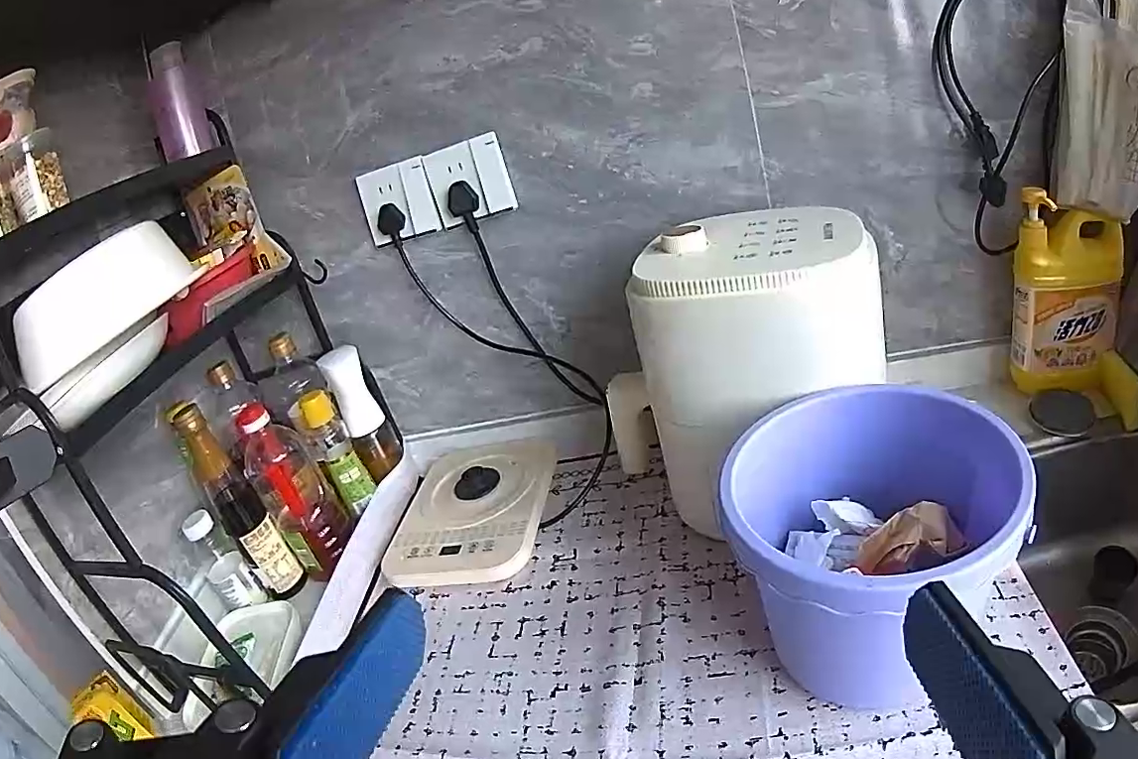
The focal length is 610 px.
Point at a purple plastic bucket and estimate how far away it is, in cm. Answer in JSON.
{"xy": [871, 529], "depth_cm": 39.2}
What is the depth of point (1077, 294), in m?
0.545
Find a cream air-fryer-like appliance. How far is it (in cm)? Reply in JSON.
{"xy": [762, 350], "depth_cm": 43.1}
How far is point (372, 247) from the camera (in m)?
0.630
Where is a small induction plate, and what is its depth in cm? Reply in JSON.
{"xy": [472, 509], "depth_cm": 63.6}
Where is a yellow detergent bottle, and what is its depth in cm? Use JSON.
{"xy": [1065, 301], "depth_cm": 55.1}
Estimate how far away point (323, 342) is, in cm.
66.7
